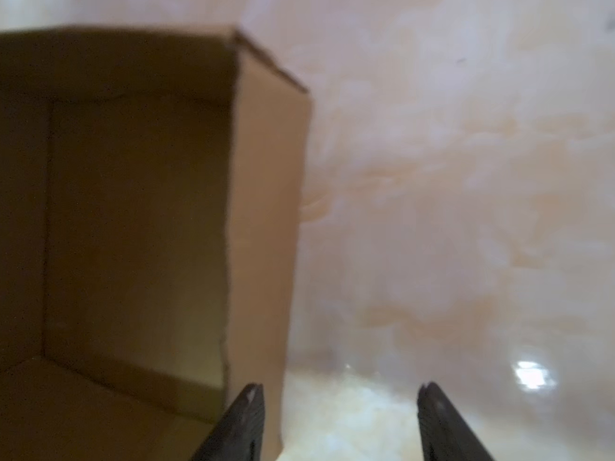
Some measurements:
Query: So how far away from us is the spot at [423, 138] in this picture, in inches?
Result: 4.5 in
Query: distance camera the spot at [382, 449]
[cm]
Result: 12.7 cm
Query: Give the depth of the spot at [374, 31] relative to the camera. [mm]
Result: 117 mm
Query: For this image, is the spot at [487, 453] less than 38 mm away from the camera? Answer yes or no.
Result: no
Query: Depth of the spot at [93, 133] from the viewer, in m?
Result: 0.163 m
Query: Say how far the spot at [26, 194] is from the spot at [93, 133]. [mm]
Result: 44 mm
